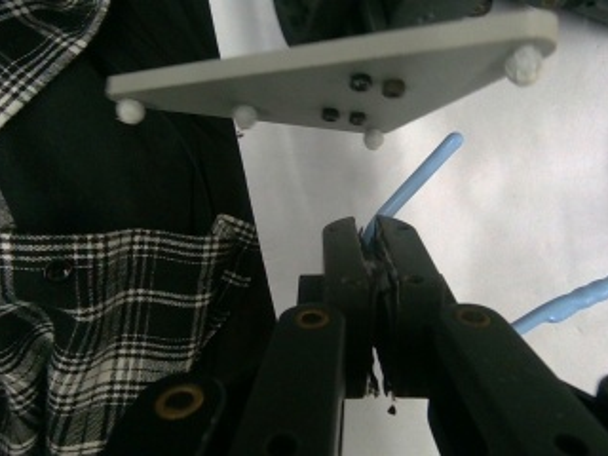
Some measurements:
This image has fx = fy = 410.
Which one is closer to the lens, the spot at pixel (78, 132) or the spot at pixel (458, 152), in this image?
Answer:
spot at pixel (458, 152)
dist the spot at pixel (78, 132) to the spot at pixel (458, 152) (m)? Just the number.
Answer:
0.186
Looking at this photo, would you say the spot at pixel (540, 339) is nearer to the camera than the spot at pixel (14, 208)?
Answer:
Yes.
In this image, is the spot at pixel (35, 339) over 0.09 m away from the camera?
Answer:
Yes.
